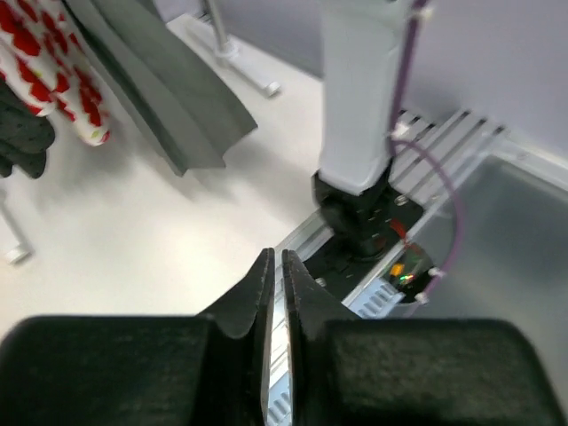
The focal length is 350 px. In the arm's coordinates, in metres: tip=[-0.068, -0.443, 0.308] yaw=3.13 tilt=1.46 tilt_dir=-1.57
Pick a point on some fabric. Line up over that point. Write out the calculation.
Fabric: at (44, 67)
Where the gripper would land: (312, 375)
Error right in the picture ≈ -0.277 m
Error up in the picture ≈ 0.283 m
Picture right, in the arm's axes = (cos(yaw), sin(yaw)) = (cos(3.13), sin(3.13)) = (-1.000, 0.012)
Picture up, in the arm's axes = (-sin(yaw), cos(yaw)) = (-0.012, -1.000)
Move = error right × picture right + error up × picture up = -0.277 × (-1.000, 0.012) + 0.283 × (-0.012, -1.000) = (0.274, -0.286) m
New position = tip + move = (-0.068, -0.443) + (0.274, -0.286) = (0.206, -0.729) m
Distance to move = √(0.274² + (-0.286)²) = 0.396 m
Already lined up (within 0.02 m)? 0.396 ≥ 0.02, so no
